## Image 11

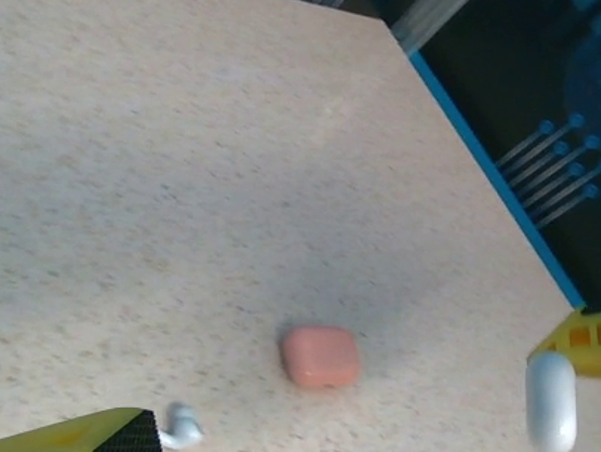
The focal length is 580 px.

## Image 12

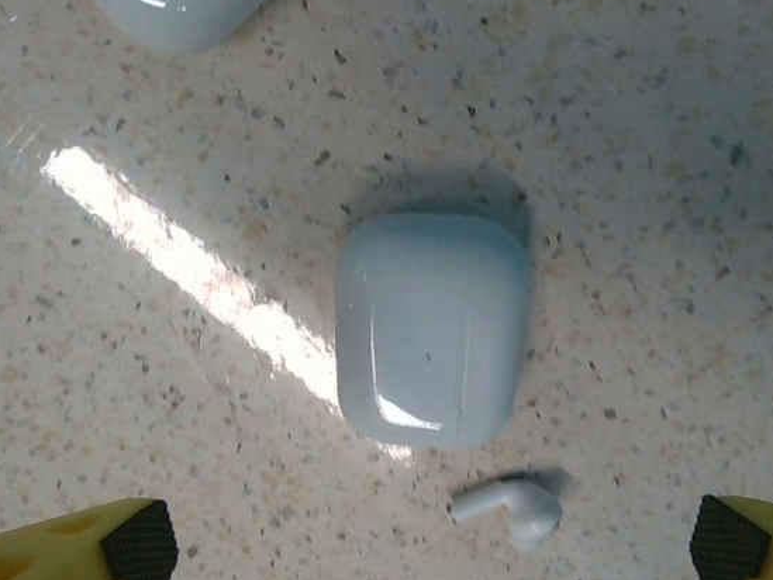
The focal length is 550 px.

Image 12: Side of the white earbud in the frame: right.
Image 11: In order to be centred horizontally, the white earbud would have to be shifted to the right.
